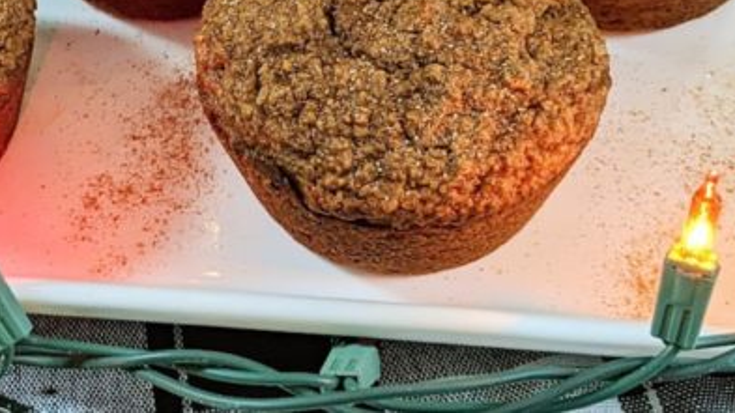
Depth to the gingerbread muffin seen at 401,81, please.
(A) 59 centimeters
(B) 39 centimeters
Answer:
B
Quick check: how far is the orange glowing bulb seen at 700,228 from the gingerbread muffin seen at 401,81?
(A) 6 centimeters
(B) 4 centimeters
Answer:
A
What distance separates the orange glowing bulb seen at 700,228 from the camera?
(A) 215 centimeters
(B) 118 centimeters
(C) 64 centimeters
(D) 35 centimeters
Answer:
D
